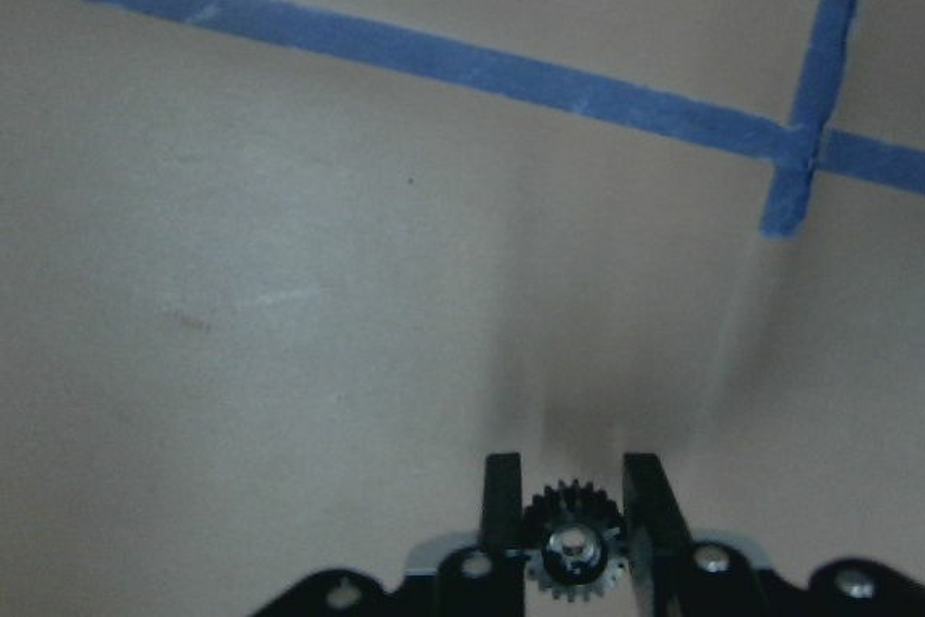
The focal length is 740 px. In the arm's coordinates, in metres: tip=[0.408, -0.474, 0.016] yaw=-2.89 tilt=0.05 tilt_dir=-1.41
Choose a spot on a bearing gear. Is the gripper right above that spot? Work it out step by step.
Bearing gear: at (571, 521)
Where the gripper would land: (572, 505)
Offset right in the image ≈ 0.000 m
Offset up in the image ≈ 0.002 m
Image right, in the arm's axes = (cos(yaw), sin(yaw)) = (cos(-2.89), sin(-2.89)) = (-0.969, -0.249)
Image up, in the arm's axes = (-sin(yaw), cos(yaw)) = (0.249, -0.969)
Move = offset right × image right + offset up × image up = 0.000 × (-0.969, -0.249) + 0.002 × (0.249, -0.969) = (0.000, -0.002) m
Goal = tip + move = (0.408, -0.474) + (0.000, -0.002) = (0.408, -0.476) m
Distance to move = √(0.000² + (-0.002)²) = 0.002 m
Lined up (within 0.02 m)? 0.002 < 0.02, so yes
